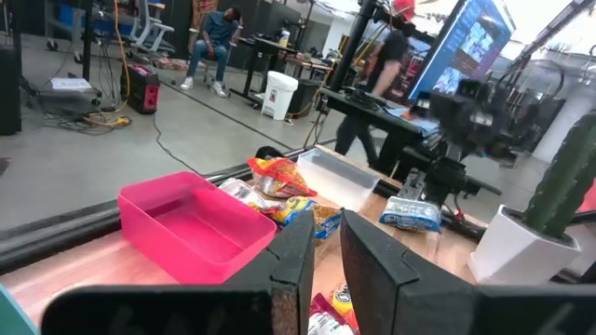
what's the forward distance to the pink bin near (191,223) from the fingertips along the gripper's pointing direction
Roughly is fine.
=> 0.32 metres
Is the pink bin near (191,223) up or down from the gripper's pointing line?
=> down
